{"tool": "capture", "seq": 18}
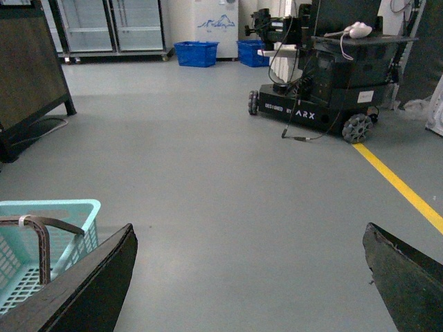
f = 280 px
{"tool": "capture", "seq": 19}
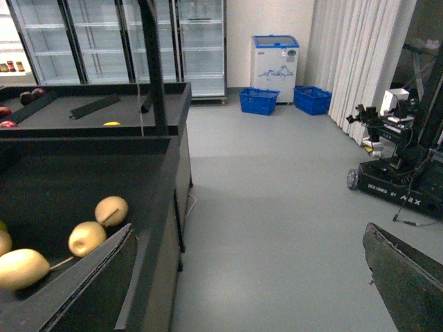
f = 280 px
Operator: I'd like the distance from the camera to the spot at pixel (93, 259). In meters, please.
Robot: 0.079m
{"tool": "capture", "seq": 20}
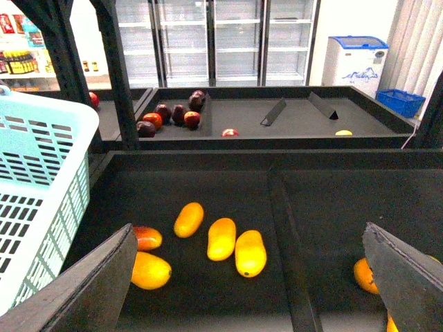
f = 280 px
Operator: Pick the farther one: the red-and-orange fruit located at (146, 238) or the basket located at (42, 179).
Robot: The red-and-orange fruit
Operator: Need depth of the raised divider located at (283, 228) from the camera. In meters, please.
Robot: 0.660m
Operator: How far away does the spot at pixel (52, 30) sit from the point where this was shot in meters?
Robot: 0.733m
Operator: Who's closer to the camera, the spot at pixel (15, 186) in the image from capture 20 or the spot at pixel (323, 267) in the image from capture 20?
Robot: The spot at pixel (15, 186) in the image from capture 20
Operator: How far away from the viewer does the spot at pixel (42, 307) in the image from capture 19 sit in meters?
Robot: 0.064m
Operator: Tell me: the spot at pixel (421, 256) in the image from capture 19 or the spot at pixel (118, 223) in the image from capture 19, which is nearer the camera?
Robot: The spot at pixel (421, 256) in the image from capture 19
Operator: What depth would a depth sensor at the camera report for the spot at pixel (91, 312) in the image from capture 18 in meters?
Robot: 0.073m
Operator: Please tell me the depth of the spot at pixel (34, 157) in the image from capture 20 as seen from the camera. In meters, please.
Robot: 0.421m
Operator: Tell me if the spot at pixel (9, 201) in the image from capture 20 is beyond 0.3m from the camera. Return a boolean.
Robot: True
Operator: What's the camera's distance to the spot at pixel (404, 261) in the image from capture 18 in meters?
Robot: 0.078m
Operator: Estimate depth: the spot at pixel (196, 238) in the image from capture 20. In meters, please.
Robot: 0.664m
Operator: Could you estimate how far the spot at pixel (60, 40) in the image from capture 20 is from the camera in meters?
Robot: 0.754m
